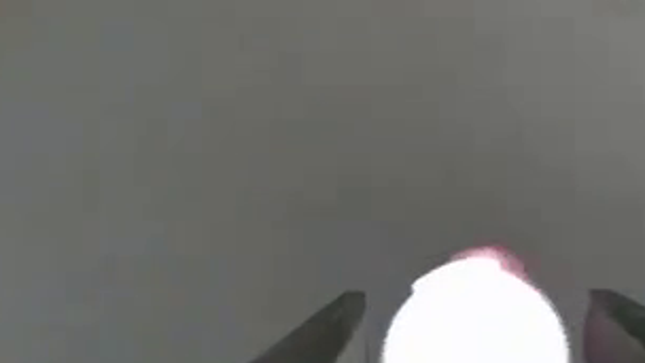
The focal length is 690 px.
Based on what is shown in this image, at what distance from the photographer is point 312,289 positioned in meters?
0.168

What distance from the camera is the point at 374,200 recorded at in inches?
6.46

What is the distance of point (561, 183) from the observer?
0.153 meters

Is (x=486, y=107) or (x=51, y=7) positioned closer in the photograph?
(x=486, y=107)

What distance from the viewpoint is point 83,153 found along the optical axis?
0.182 m

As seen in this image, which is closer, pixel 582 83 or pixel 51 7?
pixel 582 83

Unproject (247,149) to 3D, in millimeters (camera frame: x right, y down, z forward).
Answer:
(-18, -8, 172)

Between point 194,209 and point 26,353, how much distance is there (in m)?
0.060

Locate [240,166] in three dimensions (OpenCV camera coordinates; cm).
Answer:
(-1.9, -0.4, 17.2)

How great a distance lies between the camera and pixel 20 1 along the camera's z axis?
7.32 inches

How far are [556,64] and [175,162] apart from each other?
0.313 ft

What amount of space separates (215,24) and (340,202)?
0.054m

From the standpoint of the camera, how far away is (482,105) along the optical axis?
0.157 metres

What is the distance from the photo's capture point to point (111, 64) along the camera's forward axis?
180 mm

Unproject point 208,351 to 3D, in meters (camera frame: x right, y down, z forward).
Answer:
(-0.028, 0.042, 0.175)

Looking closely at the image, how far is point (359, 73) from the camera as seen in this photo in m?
0.165

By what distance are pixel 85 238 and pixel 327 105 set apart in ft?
0.234

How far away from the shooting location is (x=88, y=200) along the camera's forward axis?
18.2cm

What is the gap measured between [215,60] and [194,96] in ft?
0.034

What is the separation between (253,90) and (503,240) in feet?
0.231

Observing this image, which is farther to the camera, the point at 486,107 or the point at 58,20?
the point at 58,20
